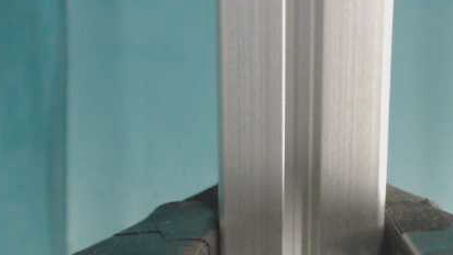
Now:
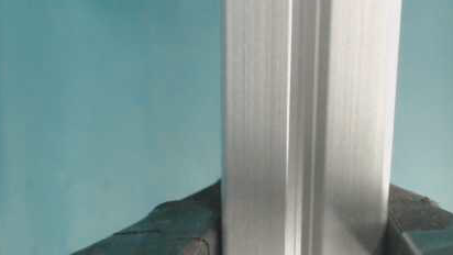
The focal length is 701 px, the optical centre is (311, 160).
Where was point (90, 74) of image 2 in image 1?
[141, 102]
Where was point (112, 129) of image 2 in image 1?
[155, 143]
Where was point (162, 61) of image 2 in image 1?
[193, 93]
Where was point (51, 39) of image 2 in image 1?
[113, 77]
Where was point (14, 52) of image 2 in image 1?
[86, 86]
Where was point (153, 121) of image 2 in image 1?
[185, 137]
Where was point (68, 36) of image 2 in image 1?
[126, 75]
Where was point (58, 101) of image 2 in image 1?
[116, 123]
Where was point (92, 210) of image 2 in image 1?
[137, 206]
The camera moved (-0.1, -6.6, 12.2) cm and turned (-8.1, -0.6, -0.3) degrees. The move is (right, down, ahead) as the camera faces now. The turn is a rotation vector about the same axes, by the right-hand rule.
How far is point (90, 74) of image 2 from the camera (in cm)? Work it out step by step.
In image 1: (141, 102)
Lens distortion: small
With the camera's turn undone = (141, 102) rotated by (8.1, 0.6, 0.3) degrees = (146, 0)
Shift in y = 0 − 74 = -74 px
Pixels from centre = 0 − 160 = -160 px
Depth = (focal length × move down − pixels from centre × move ahead) / shift = (701 × (-6.6) − (-160) × 12.2) / (-74) = (-4626.6 − (-1952)) / (-74) = -2674.6 / (-74) = 36.1 cm
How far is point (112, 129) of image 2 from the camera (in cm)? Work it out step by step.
In image 1: (155, 143)
Lens distortion: small
With the camera's turn undone = (155, 143) rotated by (8.1, 0.6, 0.3) degrees = (161, 42)
Shift in y = 42 − 129 = -87 px
Pixels from centre = 42 − 160 = -118 px
Depth = (focal length × move down − pixels from centre × move ahead) / shift = (701 × (-6.6) − (-118) × 12.2) / (-87) = (-4626.6 − (-1439.6)) / (-87) = -3187 / (-87) = 36.6 cm
